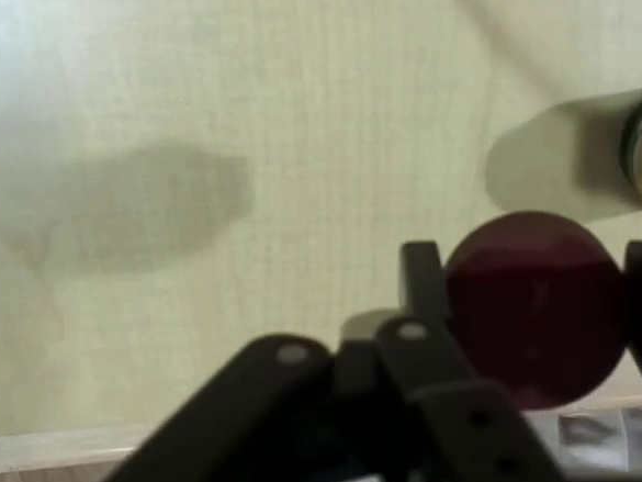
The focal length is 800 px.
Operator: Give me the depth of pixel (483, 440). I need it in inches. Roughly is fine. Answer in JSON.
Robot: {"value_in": 4}
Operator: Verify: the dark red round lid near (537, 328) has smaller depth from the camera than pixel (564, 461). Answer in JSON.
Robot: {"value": true}
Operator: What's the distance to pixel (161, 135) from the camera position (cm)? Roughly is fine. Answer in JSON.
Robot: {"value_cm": 30}
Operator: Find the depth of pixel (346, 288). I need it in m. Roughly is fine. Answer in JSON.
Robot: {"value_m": 0.32}
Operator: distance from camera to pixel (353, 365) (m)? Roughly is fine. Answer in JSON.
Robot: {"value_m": 0.13}
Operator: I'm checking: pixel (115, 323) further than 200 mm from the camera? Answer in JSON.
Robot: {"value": true}
